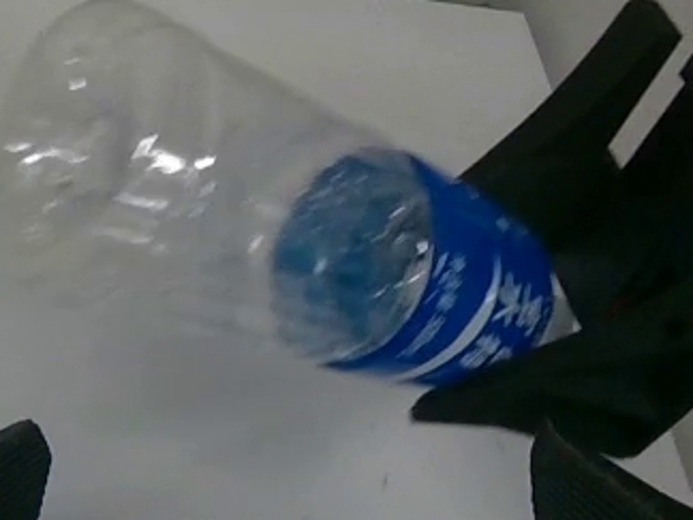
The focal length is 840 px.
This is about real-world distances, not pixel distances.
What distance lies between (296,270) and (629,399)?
12.3 cm

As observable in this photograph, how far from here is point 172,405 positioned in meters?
0.444

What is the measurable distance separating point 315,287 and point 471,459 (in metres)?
0.412

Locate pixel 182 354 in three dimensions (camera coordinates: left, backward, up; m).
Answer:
(0.090, -0.459, -0.052)

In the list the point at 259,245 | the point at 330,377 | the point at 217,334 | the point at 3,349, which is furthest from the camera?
the point at 330,377

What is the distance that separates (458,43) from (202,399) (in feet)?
1.377

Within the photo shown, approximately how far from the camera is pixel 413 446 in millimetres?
549

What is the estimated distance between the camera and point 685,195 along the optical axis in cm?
26.9

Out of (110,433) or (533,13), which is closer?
(110,433)

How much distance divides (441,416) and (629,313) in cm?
6.3

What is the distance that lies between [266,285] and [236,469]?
0.930 feet

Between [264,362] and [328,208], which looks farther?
[264,362]

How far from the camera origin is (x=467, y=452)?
579 millimetres

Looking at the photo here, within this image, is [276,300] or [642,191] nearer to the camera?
[276,300]

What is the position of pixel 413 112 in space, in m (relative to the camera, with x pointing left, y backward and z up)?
(-0.052, -0.667, 0.113)

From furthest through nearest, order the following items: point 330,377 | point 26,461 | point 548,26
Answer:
point 548,26, point 330,377, point 26,461

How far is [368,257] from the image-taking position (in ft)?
0.680

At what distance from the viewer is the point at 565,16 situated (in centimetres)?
82.4

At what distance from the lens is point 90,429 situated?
1.346ft

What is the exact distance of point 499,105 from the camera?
2.457ft

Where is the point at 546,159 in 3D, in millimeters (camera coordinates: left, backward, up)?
(-67, -289, 33)

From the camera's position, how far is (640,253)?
0.932 ft

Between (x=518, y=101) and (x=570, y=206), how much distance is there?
1.607 feet
